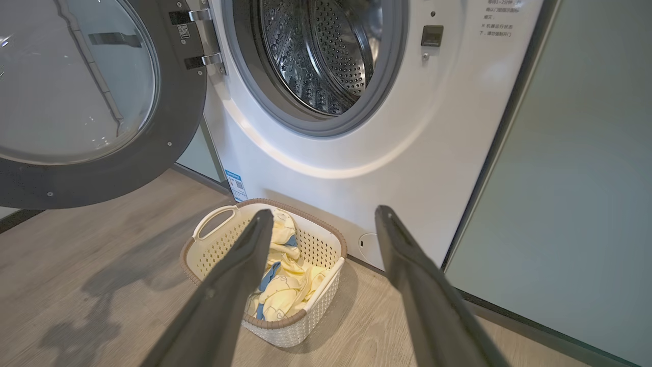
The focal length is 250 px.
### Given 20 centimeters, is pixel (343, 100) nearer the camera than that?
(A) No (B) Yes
(A) No

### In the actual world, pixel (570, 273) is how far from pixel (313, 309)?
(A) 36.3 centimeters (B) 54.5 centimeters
(A) 36.3 centimeters

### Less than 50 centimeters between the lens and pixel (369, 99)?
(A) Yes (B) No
(A) Yes

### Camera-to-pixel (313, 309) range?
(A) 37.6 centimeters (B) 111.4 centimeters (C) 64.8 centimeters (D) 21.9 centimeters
(A) 37.6 centimeters

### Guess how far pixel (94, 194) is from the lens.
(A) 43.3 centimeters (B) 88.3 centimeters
(A) 43.3 centimeters

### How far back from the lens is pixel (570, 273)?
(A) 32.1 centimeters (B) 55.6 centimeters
(A) 32.1 centimeters

